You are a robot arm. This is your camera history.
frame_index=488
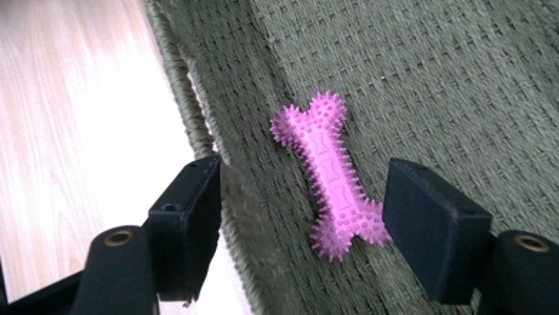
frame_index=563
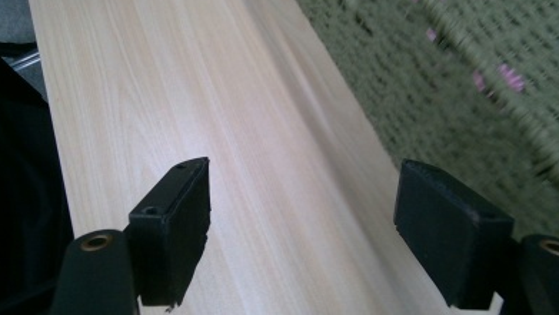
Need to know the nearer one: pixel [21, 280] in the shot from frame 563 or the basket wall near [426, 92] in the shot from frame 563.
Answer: basket wall near [426, 92] in the shot from frame 563
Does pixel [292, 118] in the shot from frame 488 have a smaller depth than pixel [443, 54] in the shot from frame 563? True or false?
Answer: False.
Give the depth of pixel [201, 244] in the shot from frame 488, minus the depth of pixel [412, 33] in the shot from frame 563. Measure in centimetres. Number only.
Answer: -6.1
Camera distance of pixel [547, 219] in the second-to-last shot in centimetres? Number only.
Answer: 21.9
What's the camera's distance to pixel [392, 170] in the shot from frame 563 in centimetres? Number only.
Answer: 21.9
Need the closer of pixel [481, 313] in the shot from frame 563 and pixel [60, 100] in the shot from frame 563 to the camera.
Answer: pixel [481, 313] in the shot from frame 563
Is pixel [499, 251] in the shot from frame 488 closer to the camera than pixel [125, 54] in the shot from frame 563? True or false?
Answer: True.
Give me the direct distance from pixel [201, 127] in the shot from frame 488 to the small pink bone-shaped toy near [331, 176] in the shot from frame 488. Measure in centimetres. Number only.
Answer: 10.6
